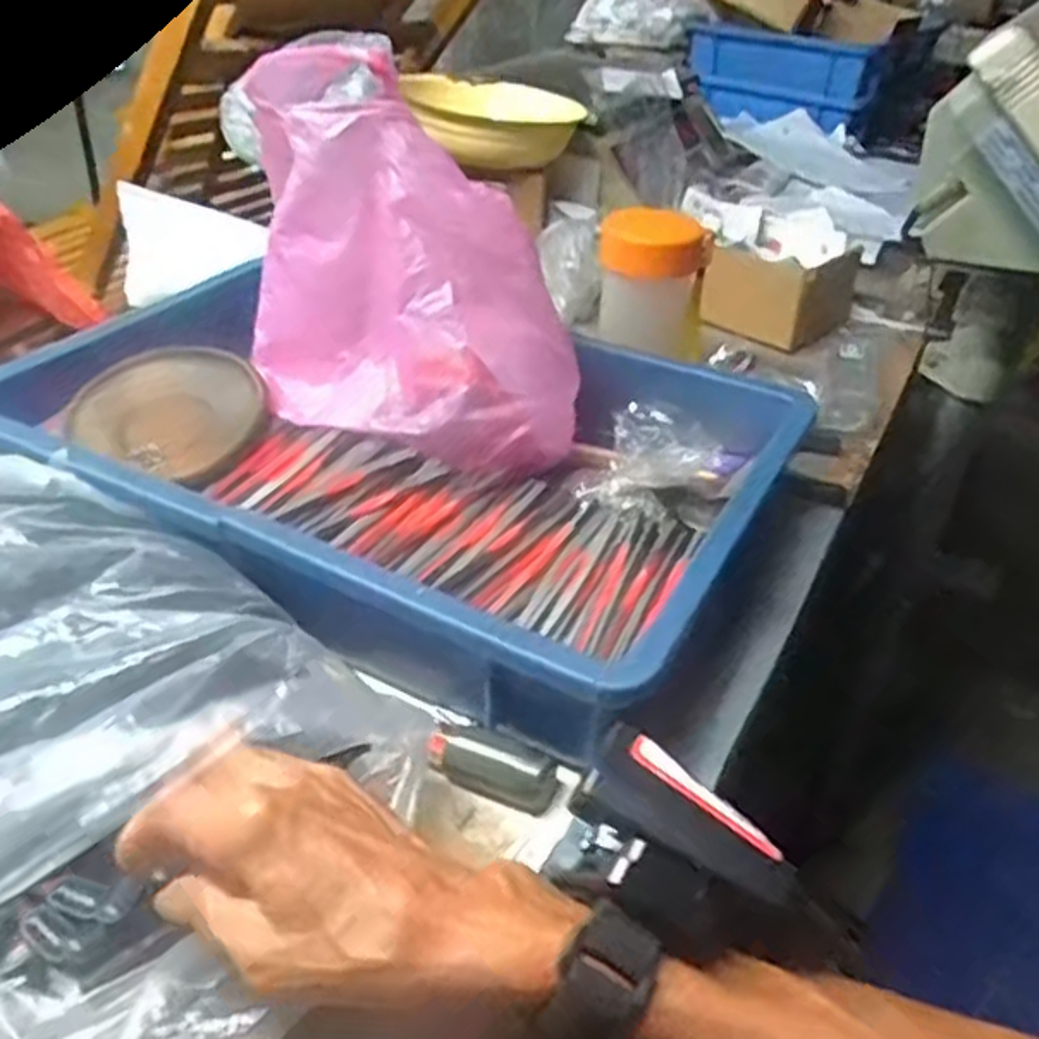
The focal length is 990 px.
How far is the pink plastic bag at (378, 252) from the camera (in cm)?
56.0
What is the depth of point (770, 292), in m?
0.830
